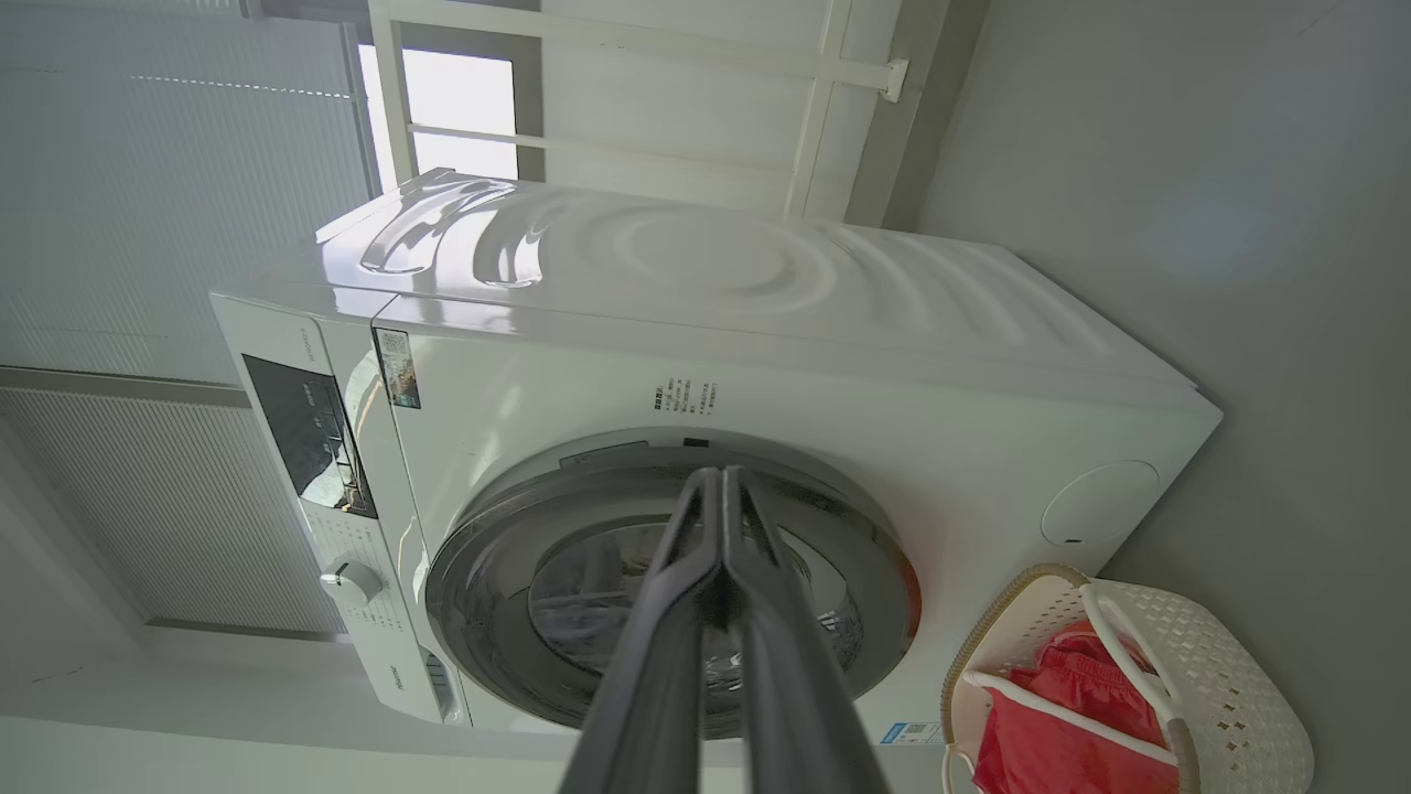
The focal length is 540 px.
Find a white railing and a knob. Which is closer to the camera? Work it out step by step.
White railing: at (820, 64), depth ≈ 106.4 cm
Knob: at (349, 580), depth ≈ 54.7 cm
Depths: 54.7 < 106.4
Closer to the camera: knob
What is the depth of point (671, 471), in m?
0.41
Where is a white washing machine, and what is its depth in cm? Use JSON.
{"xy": [526, 345], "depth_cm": 39.8}
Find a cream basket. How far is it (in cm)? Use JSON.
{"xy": [1237, 737], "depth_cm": 32.8}
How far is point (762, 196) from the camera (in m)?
1.27
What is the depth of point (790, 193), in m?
1.22
